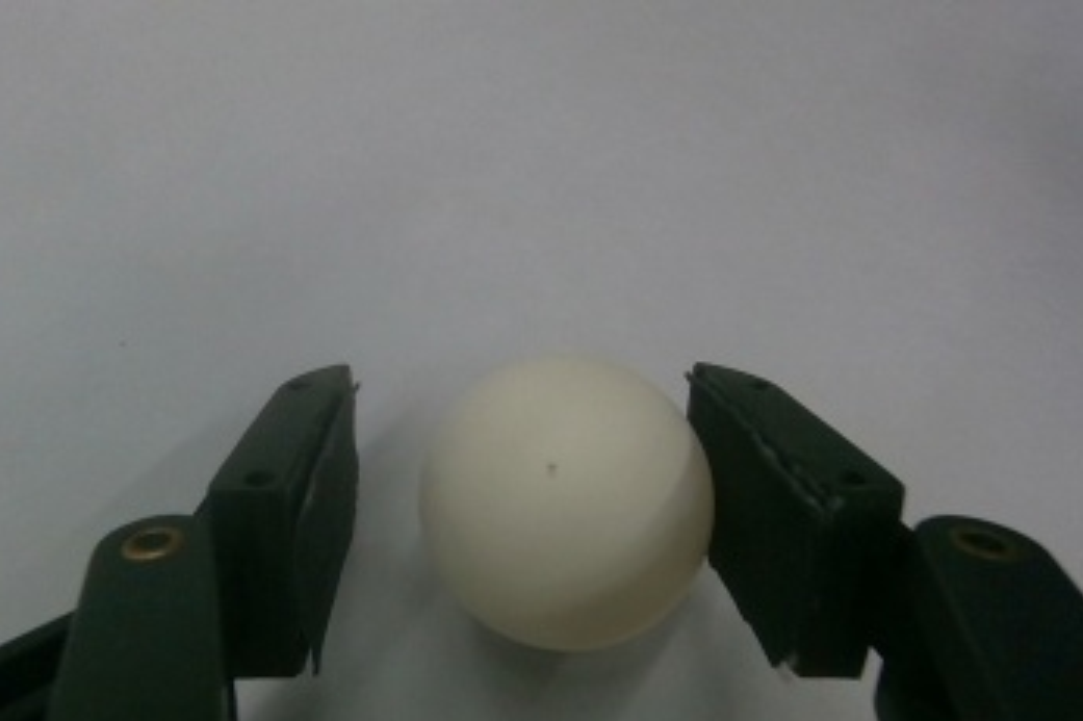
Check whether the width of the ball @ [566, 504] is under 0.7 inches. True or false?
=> False.
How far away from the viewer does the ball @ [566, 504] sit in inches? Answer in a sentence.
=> It's roughly 3.2 inches from the lens.
